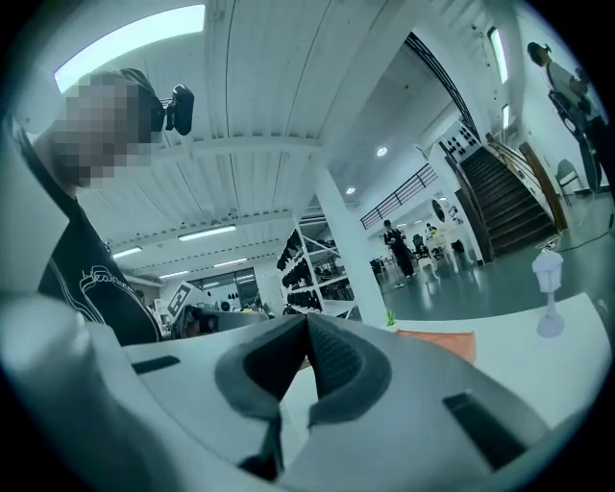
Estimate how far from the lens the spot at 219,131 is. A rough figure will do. Around 1.2 metres.
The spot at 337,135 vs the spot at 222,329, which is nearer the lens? The spot at 222,329.
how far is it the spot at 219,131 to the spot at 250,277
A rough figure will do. Around 4.3 metres.
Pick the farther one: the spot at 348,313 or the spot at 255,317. The spot at 348,313.
